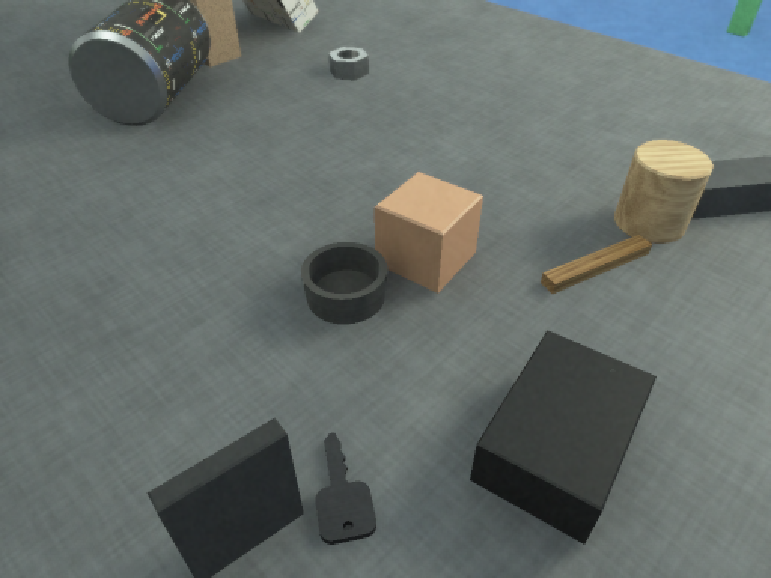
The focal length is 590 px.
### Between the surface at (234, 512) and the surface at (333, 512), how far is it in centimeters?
4.5 centimeters

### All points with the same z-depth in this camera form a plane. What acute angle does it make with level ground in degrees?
47 deg

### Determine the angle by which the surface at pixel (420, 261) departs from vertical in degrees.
0 deg

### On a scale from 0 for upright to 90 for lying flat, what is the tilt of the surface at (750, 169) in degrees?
90 deg

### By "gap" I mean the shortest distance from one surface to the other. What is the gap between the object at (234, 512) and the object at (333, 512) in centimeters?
0.5 centimeters

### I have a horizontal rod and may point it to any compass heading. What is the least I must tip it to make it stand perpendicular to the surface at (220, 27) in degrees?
0 deg

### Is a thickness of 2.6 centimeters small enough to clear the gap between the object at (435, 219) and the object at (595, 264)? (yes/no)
Yes

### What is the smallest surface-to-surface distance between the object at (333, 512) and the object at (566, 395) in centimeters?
4.2 centimeters

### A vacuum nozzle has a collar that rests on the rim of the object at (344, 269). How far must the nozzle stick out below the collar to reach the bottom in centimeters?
1.7 centimeters

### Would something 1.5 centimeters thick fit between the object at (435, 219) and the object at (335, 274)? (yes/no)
No

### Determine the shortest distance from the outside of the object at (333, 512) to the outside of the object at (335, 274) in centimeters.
6.8 centimeters

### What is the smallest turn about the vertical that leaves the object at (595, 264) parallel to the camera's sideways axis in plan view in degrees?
28 deg

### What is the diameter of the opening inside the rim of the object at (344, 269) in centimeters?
3.8 centimeters

